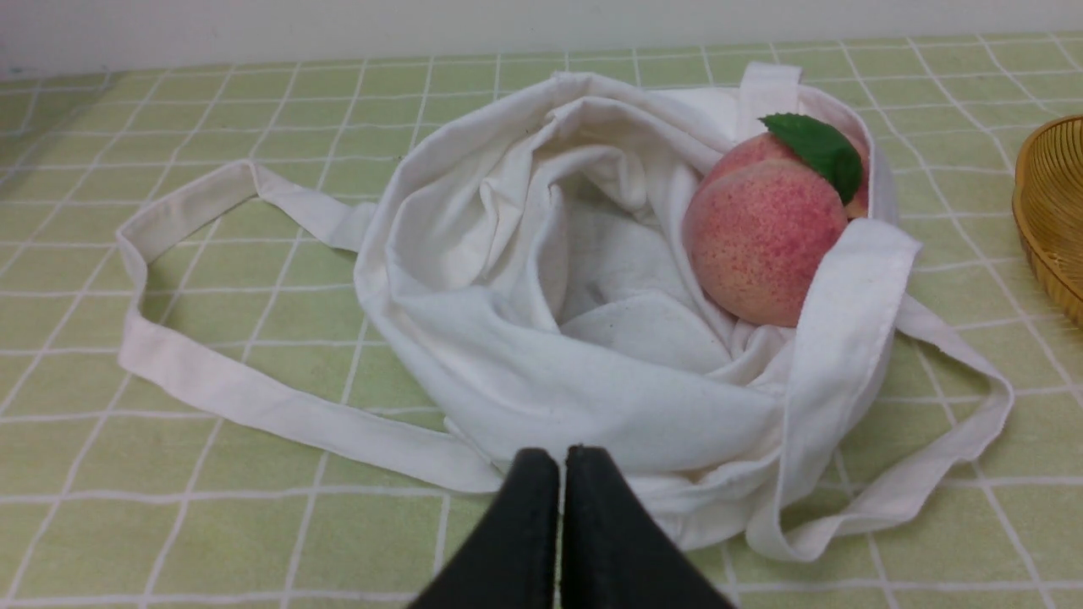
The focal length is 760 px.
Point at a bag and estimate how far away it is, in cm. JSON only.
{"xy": [536, 305], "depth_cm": 25.2}
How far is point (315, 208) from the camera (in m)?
0.410
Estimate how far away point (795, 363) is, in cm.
22.5
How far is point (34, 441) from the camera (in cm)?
30.5
